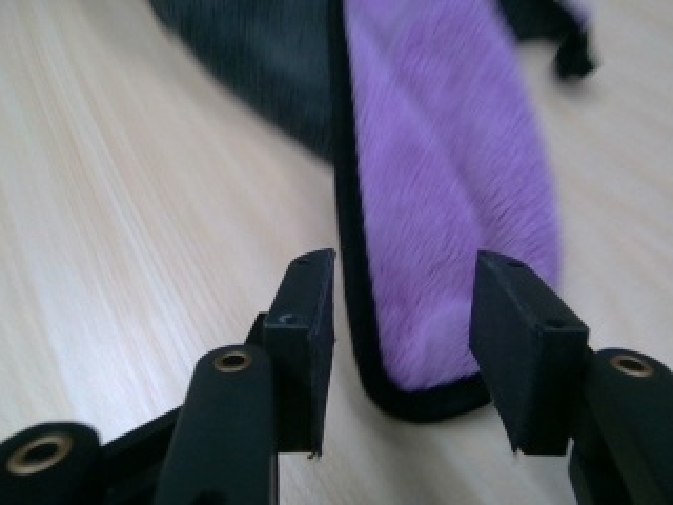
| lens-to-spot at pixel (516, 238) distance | 15 centimeters |
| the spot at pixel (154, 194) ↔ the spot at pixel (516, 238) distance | 14 centimeters |
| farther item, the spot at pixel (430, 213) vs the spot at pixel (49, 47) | the spot at pixel (49, 47) |
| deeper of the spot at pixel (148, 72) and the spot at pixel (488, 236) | the spot at pixel (148, 72) |
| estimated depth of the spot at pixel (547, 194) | 16 centimeters |
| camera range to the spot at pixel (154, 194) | 18 centimeters |
